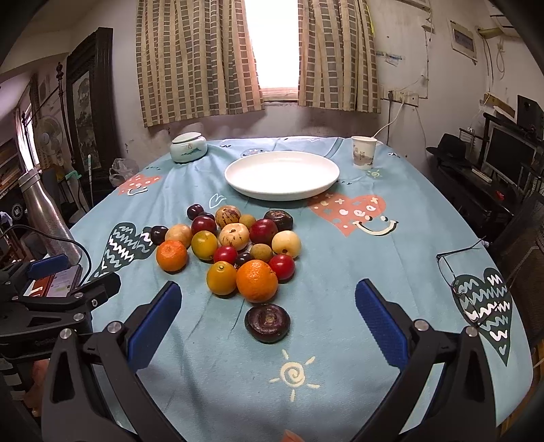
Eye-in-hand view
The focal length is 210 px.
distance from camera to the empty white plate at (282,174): 49.7cm
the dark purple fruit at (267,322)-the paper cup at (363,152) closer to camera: The dark purple fruit
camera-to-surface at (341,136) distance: 116.5cm
